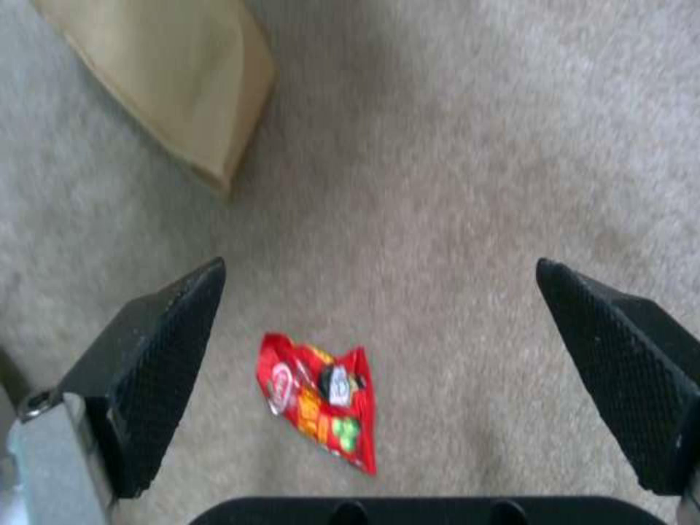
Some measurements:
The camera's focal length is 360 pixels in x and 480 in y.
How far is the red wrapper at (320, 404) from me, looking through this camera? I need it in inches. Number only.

7.8

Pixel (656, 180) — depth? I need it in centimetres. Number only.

24.1

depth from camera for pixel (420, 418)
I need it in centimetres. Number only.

20.3

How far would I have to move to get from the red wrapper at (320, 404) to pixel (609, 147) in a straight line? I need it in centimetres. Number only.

24.0

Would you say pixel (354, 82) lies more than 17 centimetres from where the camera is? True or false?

True.

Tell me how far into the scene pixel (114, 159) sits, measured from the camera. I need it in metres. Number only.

0.255

